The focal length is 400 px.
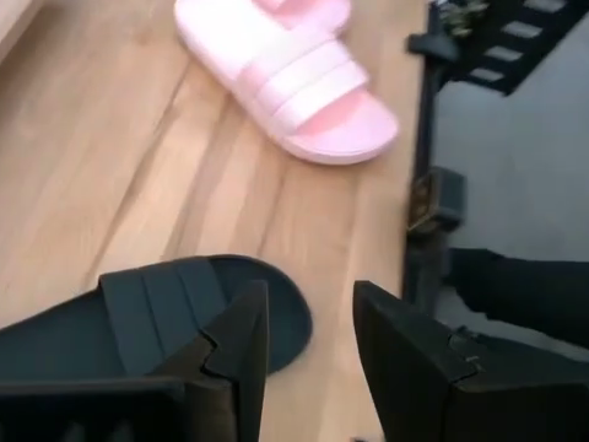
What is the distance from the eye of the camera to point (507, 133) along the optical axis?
135.2 cm

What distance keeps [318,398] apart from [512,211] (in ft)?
3.746

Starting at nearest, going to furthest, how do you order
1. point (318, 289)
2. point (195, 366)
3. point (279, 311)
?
point (195, 366) → point (279, 311) → point (318, 289)

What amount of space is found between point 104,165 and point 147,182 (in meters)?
0.040

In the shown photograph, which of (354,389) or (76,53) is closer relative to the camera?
(354,389)

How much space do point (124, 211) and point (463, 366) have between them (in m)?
0.294

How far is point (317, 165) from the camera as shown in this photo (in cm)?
35.7

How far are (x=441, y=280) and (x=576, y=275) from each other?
0.480 metres

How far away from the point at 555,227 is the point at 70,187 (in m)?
1.311

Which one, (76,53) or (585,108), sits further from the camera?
(585,108)

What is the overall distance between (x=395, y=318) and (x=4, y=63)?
427 millimetres

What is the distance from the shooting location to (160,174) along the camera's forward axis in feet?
1.072

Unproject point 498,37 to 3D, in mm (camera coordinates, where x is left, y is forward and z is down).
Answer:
(-272, 543, -245)

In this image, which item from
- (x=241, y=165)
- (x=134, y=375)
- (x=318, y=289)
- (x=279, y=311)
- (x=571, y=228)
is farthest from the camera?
(x=571, y=228)

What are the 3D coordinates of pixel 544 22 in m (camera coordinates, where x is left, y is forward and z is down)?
(-0.320, 0.524, -0.254)

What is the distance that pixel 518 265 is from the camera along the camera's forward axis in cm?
74.7

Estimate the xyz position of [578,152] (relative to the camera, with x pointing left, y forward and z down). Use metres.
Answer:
(-0.947, 1.367, -0.227)

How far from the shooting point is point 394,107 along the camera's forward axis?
41.2cm

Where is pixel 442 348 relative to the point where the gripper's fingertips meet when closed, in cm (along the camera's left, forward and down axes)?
(-2.0, -4.2, 0.1)

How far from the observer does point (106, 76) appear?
36.5cm

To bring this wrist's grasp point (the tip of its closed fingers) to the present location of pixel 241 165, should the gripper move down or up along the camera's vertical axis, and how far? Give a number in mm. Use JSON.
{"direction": "up", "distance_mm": 69}

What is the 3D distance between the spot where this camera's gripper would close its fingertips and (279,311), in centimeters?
16.3

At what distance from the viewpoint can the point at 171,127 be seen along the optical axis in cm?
35.1

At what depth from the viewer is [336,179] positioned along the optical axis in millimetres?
354

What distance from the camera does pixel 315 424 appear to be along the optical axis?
26.3 cm

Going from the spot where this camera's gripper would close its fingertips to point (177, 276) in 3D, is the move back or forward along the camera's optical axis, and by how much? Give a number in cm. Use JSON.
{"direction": "forward", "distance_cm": 12.4}

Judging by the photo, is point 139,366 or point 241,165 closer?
point 139,366
